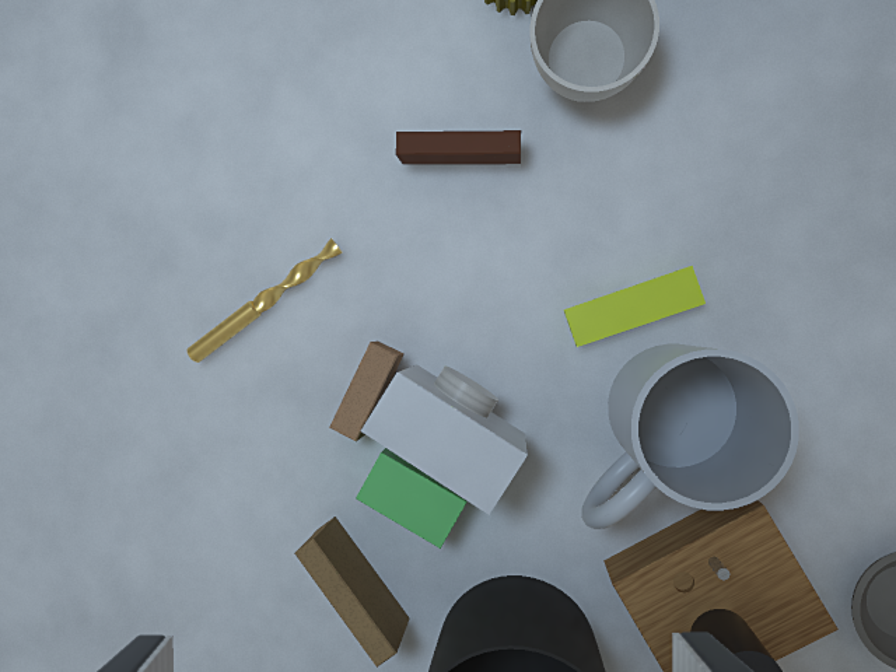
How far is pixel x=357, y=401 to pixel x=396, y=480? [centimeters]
4.6
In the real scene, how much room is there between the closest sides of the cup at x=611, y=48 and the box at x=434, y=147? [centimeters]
2.5
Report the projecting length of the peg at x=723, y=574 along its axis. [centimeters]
1.7
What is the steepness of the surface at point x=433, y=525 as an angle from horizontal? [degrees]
0
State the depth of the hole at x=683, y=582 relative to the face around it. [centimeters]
0.4
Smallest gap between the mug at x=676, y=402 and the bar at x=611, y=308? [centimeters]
1.3
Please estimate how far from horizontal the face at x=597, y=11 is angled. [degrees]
70
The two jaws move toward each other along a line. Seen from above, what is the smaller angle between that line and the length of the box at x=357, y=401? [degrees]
64
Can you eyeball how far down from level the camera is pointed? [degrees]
85
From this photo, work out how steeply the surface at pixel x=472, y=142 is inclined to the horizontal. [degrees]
0
